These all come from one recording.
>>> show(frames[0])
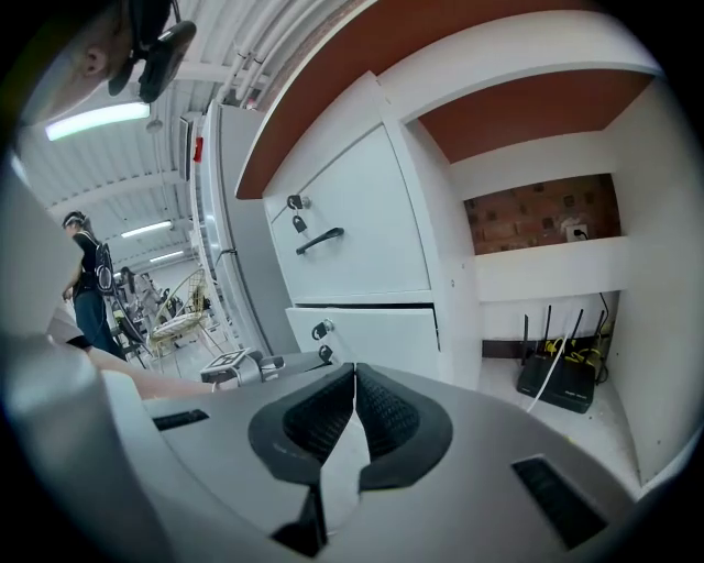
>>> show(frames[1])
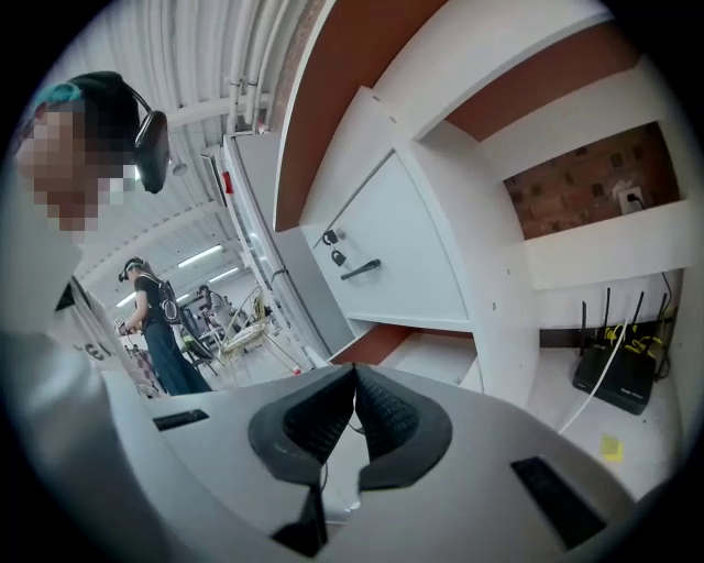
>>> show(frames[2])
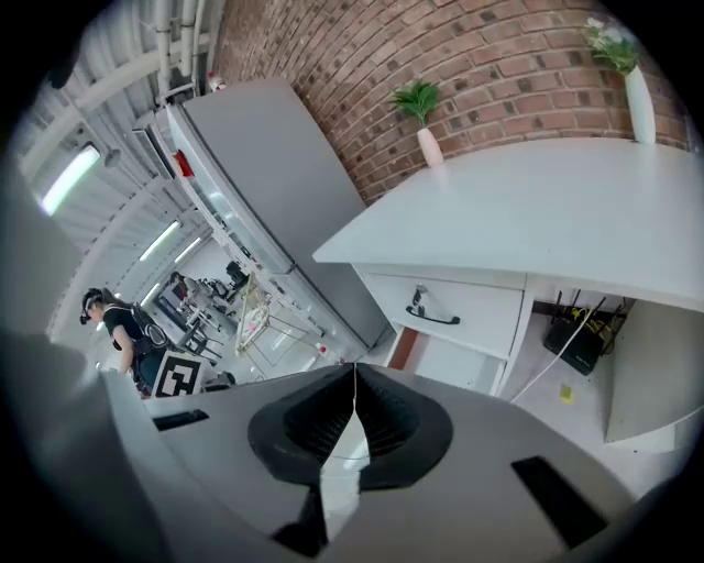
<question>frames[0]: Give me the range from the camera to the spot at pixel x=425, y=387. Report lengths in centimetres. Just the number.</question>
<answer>7.3</answer>
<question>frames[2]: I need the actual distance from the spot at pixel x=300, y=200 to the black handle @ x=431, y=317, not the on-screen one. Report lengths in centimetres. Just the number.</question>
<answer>62.5</answer>
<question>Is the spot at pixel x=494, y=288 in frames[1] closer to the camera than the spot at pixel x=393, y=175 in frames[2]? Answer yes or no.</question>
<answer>yes</answer>
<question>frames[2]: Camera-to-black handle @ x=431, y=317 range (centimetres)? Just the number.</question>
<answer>29.1</answer>
